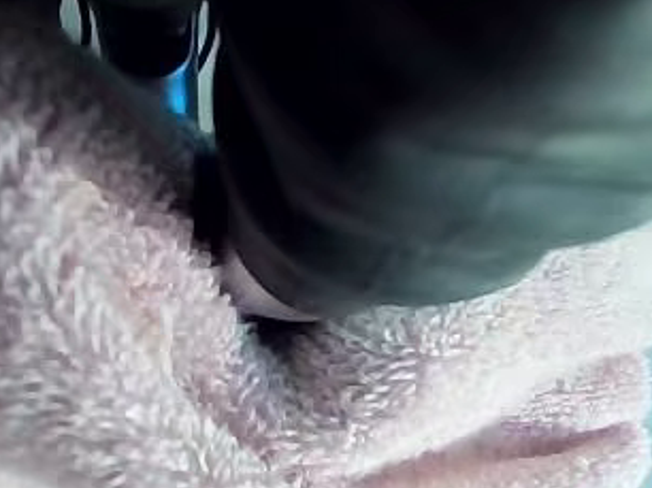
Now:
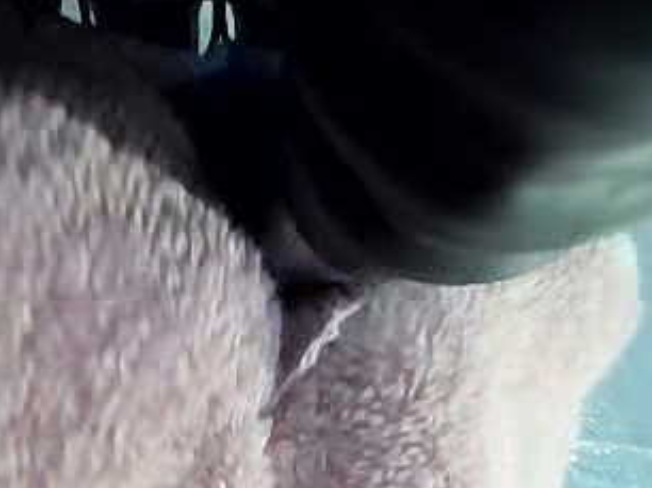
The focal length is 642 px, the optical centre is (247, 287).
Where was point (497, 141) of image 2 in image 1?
on the gripper
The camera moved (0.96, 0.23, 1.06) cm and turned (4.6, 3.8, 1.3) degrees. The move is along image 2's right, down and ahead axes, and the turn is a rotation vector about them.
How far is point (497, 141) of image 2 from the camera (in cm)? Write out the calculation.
Same point in image 1: it moves with the camera, so can't triangulate
Estimated depth ≈ 6.4 cm
